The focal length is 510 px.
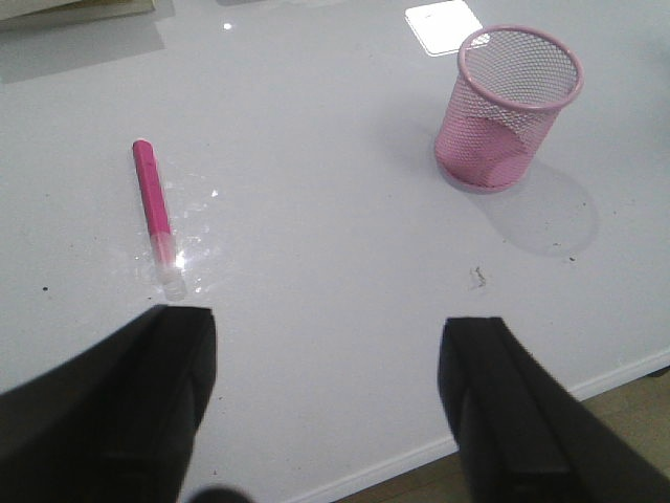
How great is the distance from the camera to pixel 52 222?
0.394 m

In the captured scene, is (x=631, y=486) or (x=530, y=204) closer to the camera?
(x=631, y=486)

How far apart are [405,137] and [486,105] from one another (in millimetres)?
107

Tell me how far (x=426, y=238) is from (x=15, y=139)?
35.3cm

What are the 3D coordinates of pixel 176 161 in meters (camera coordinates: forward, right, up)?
(0.431, -0.134, 0.056)

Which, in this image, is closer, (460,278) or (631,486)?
(631,486)

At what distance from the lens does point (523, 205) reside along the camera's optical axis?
1.388 feet

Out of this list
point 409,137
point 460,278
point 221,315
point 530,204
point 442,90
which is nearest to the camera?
point 221,315

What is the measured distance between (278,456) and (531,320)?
0.197 meters

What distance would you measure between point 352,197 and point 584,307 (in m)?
0.192

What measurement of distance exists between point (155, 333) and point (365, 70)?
1.454ft

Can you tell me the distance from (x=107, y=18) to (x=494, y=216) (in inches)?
16.83

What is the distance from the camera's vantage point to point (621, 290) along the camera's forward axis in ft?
1.263

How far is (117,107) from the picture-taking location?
461 mm

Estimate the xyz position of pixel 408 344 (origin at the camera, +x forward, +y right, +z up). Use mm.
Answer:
(355, 50, -80)

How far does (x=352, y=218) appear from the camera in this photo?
40.9 cm

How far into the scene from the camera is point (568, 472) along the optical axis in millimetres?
70

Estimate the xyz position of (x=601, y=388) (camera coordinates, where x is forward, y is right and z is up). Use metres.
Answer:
(0.346, 0.177, -0.107)

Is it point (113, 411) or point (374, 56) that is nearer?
point (113, 411)

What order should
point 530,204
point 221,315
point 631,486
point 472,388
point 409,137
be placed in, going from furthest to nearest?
point 409,137, point 530,204, point 221,315, point 472,388, point 631,486

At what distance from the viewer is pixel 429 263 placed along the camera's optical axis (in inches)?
15.36

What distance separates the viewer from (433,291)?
0.378 meters

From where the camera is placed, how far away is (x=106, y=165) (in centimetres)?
42.6
